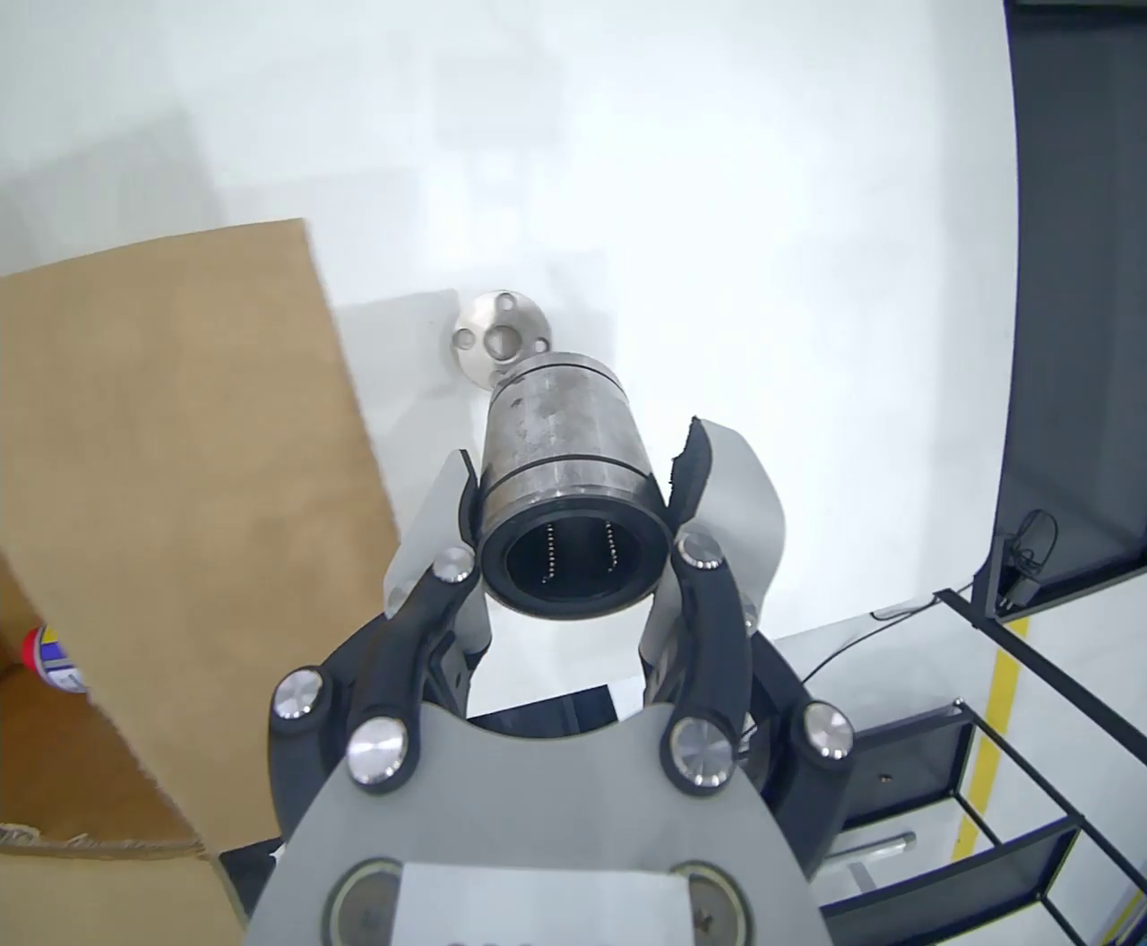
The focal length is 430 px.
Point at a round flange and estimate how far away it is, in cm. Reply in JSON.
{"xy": [504, 326], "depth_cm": 24.1}
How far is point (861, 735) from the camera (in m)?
1.164
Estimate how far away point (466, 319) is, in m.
0.238
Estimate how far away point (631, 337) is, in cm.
26.3
